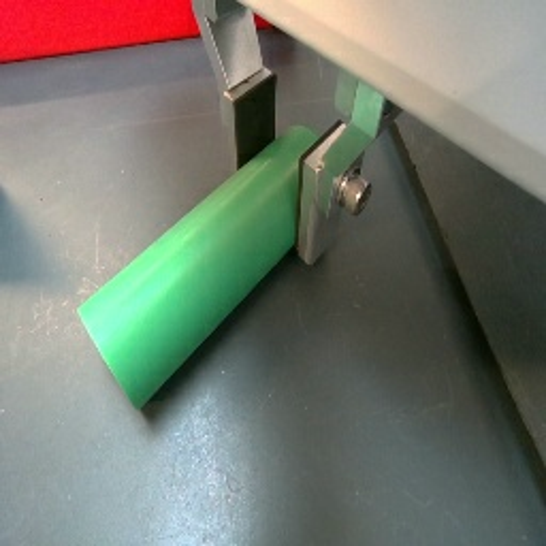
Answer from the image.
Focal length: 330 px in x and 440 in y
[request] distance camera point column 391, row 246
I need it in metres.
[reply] 0.152 metres
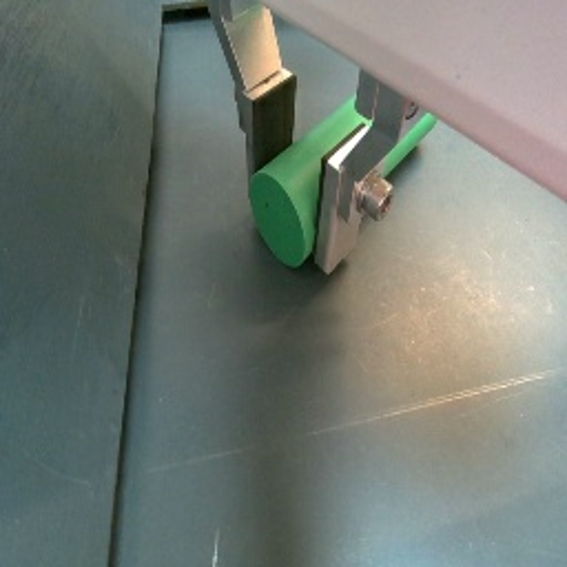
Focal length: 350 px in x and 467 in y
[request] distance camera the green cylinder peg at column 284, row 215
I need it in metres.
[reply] 0.138 metres
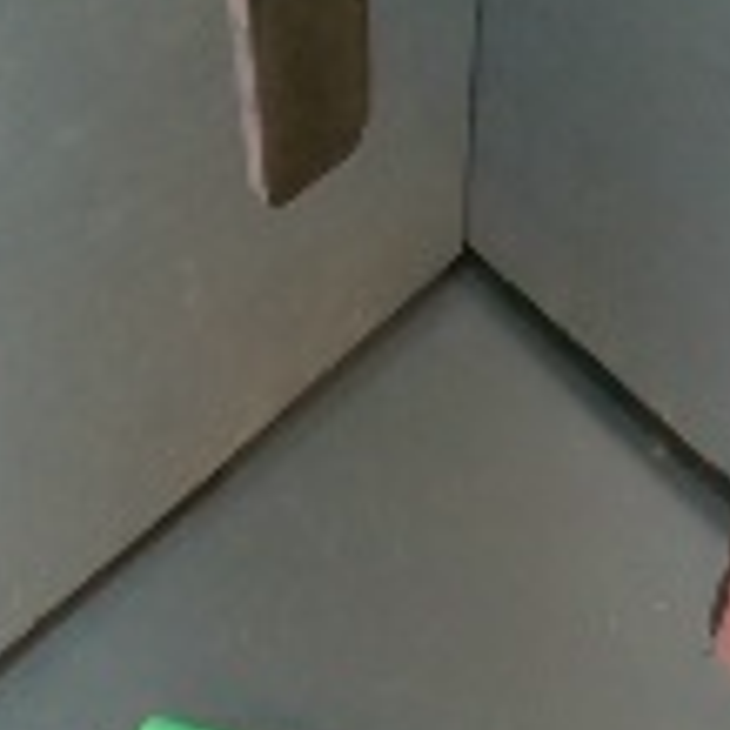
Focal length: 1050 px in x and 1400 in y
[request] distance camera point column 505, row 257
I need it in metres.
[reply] 0.406 metres
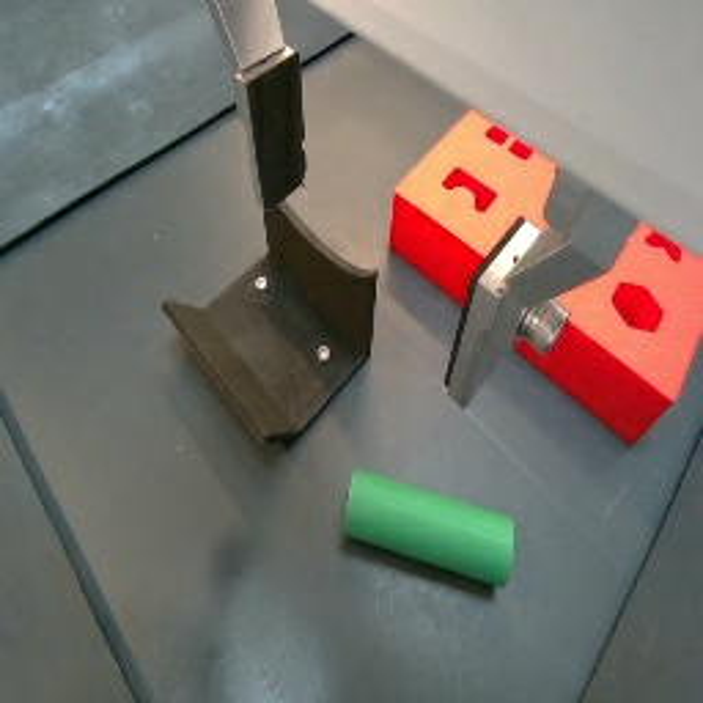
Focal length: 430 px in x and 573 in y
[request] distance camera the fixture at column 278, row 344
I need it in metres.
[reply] 0.338 metres
